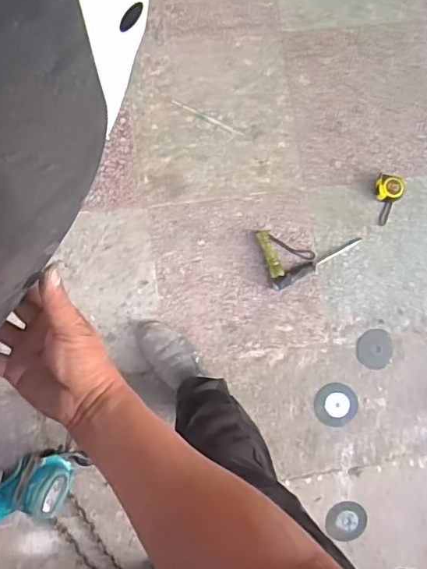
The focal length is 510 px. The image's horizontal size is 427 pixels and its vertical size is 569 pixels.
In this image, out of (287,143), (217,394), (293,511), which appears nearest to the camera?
(293,511)

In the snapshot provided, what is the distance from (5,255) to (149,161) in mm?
961

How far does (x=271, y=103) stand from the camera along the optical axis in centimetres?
129.1

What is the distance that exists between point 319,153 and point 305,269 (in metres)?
0.30

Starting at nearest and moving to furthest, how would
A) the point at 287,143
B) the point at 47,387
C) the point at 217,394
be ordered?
the point at 47,387, the point at 217,394, the point at 287,143

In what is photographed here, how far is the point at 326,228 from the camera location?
1.27 meters

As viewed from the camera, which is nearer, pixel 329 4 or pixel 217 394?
pixel 217 394

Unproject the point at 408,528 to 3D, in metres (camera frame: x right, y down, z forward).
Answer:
(0.494, 0.617, 1.304)

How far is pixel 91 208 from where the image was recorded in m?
1.19

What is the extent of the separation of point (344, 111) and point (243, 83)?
0.883 ft

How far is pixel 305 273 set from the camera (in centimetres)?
124.9

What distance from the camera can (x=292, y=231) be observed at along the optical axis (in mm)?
1268

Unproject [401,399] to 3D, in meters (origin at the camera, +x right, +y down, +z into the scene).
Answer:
(0.470, 0.287, 1.285)

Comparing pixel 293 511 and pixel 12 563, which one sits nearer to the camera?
pixel 293 511

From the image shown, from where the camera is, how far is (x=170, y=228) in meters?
1.23

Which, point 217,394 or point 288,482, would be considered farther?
point 288,482

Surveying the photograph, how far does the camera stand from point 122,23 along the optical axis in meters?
0.31

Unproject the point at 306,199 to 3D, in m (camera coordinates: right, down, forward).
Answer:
(0.231, -0.212, 1.276)

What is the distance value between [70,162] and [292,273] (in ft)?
3.20

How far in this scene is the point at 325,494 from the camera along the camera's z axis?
1.25 meters

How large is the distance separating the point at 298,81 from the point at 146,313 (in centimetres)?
70.0

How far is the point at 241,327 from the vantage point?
1.24 m

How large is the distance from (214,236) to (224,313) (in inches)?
7.40
